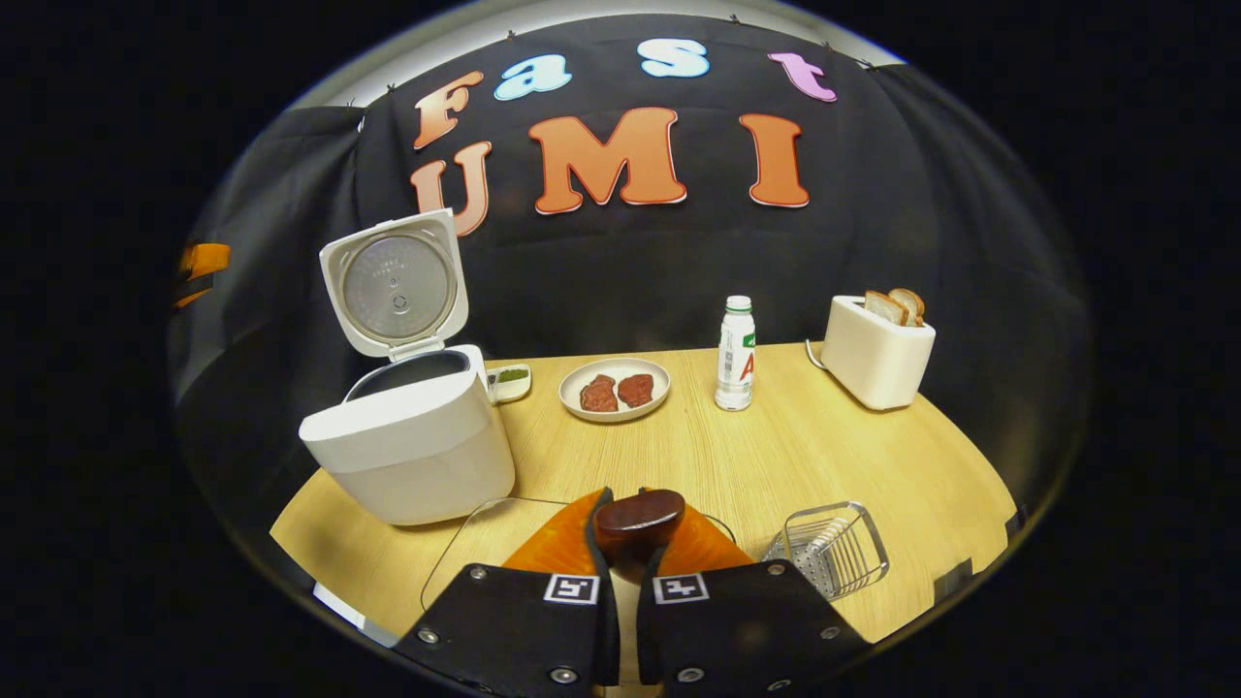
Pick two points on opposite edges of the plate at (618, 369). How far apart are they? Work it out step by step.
True span ≈ 19.4 cm
Opposite edges: (558, 390), (668, 390)
Apparent span = 668 - 558 = 110 px
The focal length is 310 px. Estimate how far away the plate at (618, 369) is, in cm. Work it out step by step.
Depth = focal length · true span / apparent span = 310 · 19.4 / 110 = 54.7 cm
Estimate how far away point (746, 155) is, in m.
0.521
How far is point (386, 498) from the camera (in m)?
0.210
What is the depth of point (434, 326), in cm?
42.0
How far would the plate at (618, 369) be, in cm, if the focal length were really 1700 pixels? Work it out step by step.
Depth = focal length · true span / apparent span = 1700 · 19.4 / 110 = 299.8 cm
